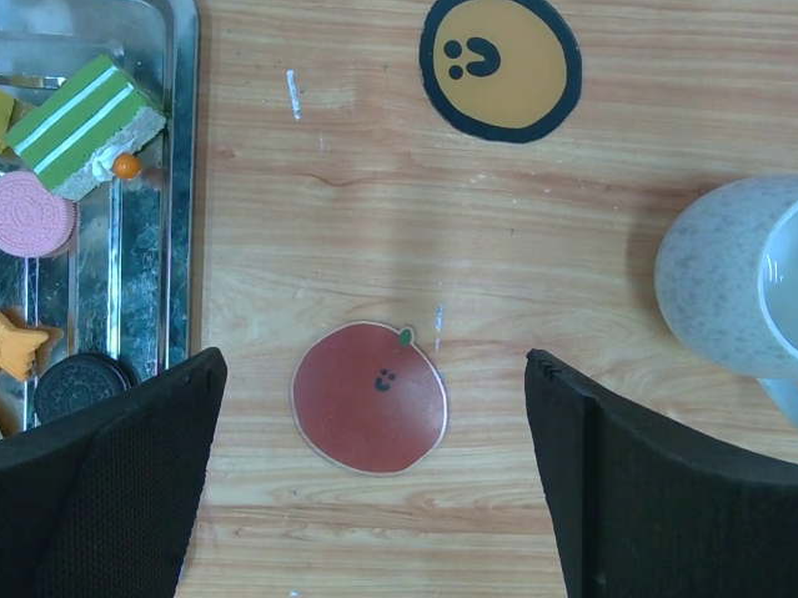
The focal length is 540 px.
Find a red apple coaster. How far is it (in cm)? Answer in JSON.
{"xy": [370, 425], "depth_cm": 29.6}
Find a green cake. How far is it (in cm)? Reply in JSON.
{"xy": [86, 124], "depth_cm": 25.4}
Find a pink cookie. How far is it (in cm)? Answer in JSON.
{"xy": [26, 215], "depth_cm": 27.5}
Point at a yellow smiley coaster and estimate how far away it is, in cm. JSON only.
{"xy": [501, 64], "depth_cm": 28.8}
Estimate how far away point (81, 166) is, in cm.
25.6
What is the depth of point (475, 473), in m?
0.300
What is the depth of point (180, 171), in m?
0.279
